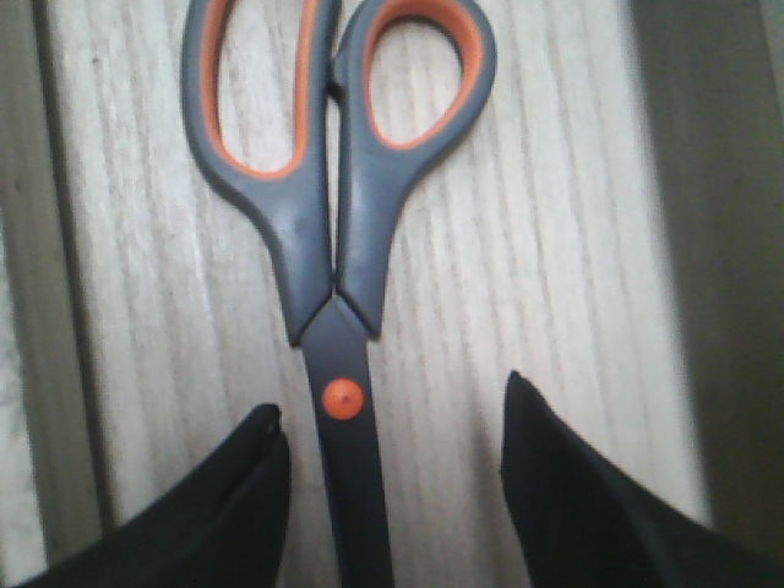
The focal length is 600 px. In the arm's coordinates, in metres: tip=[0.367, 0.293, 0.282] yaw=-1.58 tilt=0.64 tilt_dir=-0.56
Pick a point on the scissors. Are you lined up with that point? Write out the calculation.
Scissors: pixel (333, 305)
Going straight down, the gripper lands at: (358, 435)
Gap right in the image ≈ -0.005 m
Gap up in the image ≈ 0.031 m
Image right, in the arm's axes = (cos(yaw), sin(yaw)) = (cos(-1.58), sin(-1.58)) = (-0.009, -1.000)
Image up, in the arm's axes = (-sin(yaw), cos(yaw)) = (1.000, -0.009)
Move = gap right × image right + gap up × image up = -0.005 × (-0.009, -1.000) + 0.031 × (1.000, -0.009) = (0.031, 0.005) m
New position = tip + move = (0.367, 0.293) + (0.031, 0.005) = (0.398, 0.298) m
Distance to move = √(0.031² + 0.005²) = 0.031 m
Lined up (within 0.02 m)? 0.031 ≥ 0.02, so no
